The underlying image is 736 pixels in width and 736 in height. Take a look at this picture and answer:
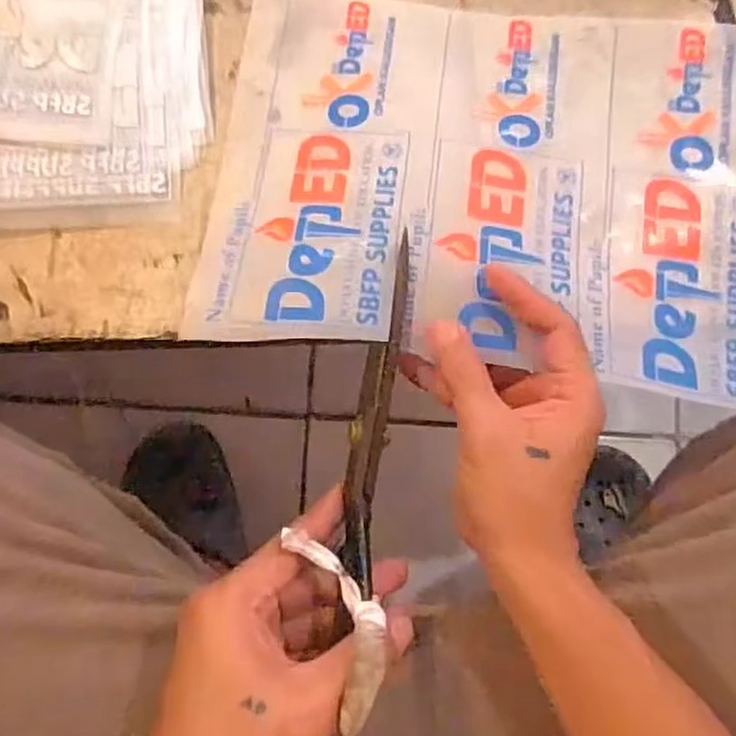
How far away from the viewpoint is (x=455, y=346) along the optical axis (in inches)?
13.94

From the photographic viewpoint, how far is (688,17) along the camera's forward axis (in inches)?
16.69

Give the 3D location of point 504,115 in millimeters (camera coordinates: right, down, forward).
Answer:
(80, -152, 416)

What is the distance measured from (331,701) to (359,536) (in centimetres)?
7.3

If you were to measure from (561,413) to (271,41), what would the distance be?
0.29m

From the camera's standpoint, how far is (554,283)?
1.271 ft

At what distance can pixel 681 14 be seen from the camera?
0.42m

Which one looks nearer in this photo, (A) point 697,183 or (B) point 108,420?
(A) point 697,183

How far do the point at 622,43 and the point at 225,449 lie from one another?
521mm

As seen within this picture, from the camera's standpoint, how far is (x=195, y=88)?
0.42m

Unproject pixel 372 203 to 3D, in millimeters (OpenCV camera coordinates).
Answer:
(1, -94, 394)

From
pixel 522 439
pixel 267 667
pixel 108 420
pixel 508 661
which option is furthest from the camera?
pixel 108 420

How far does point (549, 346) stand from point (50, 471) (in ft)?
0.93

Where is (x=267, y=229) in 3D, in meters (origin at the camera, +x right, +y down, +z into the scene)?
(-0.058, -0.080, 0.396)

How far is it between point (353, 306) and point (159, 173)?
14.8 cm

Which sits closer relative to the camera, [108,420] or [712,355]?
[712,355]

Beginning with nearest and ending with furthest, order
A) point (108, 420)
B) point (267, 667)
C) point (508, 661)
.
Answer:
point (267, 667), point (508, 661), point (108, 420)

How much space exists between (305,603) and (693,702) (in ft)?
0.60

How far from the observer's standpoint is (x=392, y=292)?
1.222ft

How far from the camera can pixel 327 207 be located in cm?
39.6

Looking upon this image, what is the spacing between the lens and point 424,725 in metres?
0.39

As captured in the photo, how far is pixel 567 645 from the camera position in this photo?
0.34m

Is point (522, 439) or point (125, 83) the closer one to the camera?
point (522, 439)
